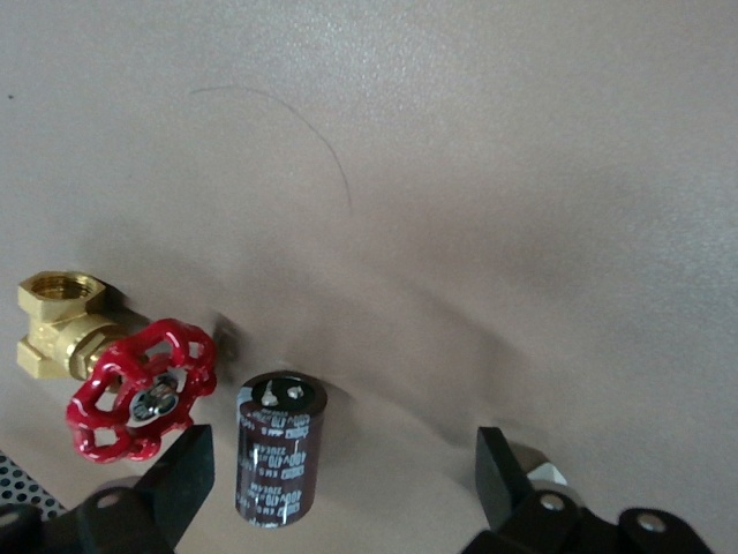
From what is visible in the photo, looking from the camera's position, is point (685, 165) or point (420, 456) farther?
point (420, 456)

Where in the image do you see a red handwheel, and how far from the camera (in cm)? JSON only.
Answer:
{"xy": [138, 386], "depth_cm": 13.2}

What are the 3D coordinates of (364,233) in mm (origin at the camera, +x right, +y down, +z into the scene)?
(-2, -16, 144)

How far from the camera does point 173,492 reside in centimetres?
12.2

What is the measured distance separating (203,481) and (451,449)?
0.278ft

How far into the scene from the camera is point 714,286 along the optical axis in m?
0.126

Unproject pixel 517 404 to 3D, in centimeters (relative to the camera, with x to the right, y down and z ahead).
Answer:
(4.8, 4.1, 14.9)

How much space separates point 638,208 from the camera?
0.408 feet

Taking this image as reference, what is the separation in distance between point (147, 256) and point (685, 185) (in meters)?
0.176

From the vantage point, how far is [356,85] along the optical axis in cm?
13.2

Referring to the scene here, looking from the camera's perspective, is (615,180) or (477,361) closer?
(615,180)

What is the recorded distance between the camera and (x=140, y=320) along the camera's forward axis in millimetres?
174

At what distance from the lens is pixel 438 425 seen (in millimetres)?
159

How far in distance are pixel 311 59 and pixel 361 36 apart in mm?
16

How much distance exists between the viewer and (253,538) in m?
0.197

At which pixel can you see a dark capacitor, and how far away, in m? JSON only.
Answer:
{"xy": [280, 462], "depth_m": 0.145}

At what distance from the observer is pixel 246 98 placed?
14.0 centimetres

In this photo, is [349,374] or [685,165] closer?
[685,165]
